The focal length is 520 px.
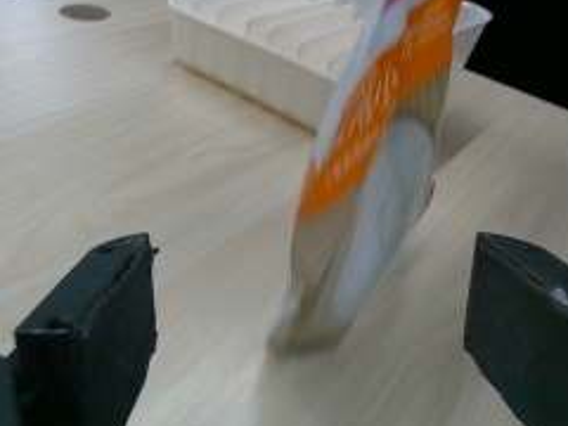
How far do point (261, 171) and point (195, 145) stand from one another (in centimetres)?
5.2

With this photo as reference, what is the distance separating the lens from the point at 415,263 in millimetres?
298

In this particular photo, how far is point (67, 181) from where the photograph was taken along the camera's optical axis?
0.302 meters

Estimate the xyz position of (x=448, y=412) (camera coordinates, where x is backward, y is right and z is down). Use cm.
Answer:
(-22.3, 7.2, 8.8)

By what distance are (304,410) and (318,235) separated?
8.4 centimetres

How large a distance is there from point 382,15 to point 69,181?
0.220 meters

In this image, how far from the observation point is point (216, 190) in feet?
1.052

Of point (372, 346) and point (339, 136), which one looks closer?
point (339, 136)

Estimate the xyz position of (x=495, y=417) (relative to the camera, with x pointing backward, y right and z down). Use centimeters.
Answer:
(-22.5, 9.4, 9.1)

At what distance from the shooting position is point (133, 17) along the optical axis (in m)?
0.524

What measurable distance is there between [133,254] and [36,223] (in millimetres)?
210

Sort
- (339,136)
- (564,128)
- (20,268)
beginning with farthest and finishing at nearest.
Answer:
(564,128)
(20,268)
(339,136)

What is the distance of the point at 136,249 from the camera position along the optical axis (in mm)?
89

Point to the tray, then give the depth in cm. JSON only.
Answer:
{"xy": [244, 29], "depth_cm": 42.4}

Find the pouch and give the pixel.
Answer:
(375, 171)

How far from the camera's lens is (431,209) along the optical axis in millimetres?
344

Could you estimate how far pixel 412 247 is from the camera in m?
0.309

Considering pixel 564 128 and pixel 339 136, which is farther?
pixel 564 128

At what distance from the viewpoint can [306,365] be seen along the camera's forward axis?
23.0 cm
